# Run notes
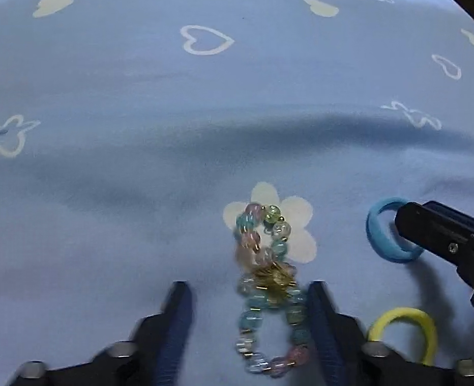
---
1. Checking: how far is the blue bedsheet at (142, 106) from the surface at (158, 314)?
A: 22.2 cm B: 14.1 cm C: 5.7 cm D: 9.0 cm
D: 9.0 cm
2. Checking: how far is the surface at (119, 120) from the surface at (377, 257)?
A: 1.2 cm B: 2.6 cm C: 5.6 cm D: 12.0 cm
D: 12.0 cm
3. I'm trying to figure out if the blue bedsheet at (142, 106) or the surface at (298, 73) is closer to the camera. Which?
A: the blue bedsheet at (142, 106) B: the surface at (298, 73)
A: the blue bedsheet at (142, 106)
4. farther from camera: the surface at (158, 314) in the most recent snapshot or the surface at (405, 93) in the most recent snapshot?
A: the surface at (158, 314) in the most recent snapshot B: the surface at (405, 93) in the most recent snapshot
B: the surface at (405, 93) in the most recent snapshot
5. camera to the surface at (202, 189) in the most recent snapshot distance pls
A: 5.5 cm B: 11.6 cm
B: 11.6 cm
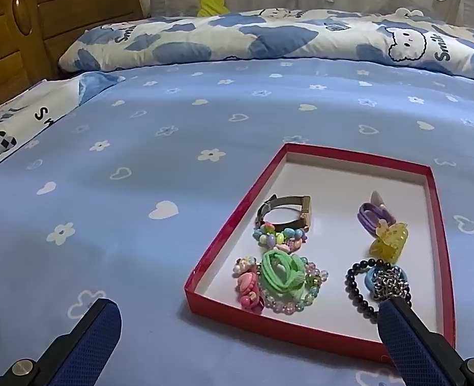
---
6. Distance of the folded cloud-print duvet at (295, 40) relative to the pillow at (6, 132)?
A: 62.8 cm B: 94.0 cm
B: 94.0 cm
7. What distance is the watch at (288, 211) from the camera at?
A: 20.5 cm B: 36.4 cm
B: 36.4 cm
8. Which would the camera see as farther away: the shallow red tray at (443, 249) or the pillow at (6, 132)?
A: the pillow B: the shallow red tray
A: the pillow
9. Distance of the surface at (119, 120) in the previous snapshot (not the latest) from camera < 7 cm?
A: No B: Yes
A: No
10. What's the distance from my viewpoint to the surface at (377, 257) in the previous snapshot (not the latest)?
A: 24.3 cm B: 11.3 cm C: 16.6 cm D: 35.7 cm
B: 11.3 cm
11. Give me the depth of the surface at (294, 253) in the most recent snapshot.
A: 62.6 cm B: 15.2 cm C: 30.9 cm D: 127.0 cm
C: 30.9 cm
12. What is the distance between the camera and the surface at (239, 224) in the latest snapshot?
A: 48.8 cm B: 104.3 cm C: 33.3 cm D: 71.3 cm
C: 33.3 cm
